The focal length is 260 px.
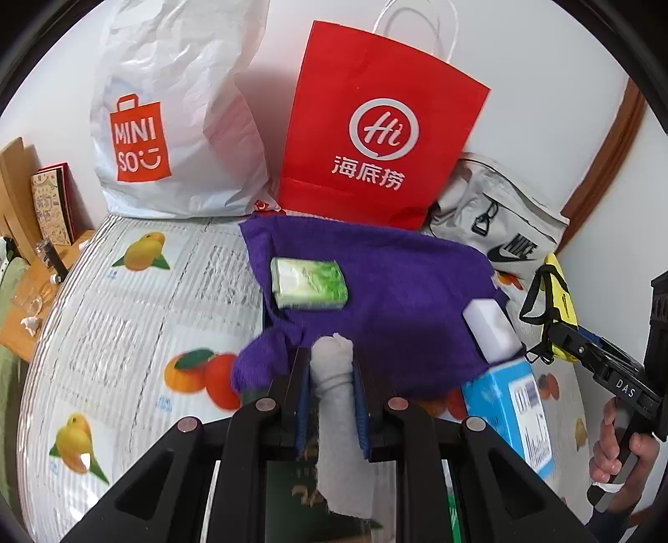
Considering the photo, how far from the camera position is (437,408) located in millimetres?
239

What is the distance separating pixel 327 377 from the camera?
0.104 meters

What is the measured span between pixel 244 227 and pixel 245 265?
4.4 cm

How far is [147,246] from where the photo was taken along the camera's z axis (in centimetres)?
26.0

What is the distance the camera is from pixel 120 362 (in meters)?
0.178

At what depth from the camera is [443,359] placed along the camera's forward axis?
0.273 metres

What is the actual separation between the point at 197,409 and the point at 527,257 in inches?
22.44

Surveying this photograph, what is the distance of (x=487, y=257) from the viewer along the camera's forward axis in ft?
1.308

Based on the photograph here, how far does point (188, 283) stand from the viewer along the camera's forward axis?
25.1cm

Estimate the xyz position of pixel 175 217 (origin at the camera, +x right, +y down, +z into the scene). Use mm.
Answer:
(-203, -95, 285)

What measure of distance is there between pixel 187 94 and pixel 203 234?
179mm

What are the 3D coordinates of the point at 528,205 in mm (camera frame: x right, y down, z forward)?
(355, -152, 338)

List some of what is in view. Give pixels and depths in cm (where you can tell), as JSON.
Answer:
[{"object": "red paper bag", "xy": [376, 138], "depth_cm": 27.2}, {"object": "desk", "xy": [96, 326]}, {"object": "white block", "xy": [493, 330], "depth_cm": 26.8}, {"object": "purple towel", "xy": [388, 293], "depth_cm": 31.1}, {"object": "dark book", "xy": [309, 493], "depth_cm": 12.0}, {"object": "white plastic bag", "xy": [175, 109], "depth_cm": 15.9}]

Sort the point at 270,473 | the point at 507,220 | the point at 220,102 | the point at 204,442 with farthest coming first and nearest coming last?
the point at 507,220
the point at 220,102
the point at 270,473
the point at 204,442

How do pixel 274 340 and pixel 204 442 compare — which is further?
pixel 274 340

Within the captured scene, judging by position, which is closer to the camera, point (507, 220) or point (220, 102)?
point (220, 102)

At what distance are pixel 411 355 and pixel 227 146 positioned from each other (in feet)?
0.996

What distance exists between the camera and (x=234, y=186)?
282 millimetres
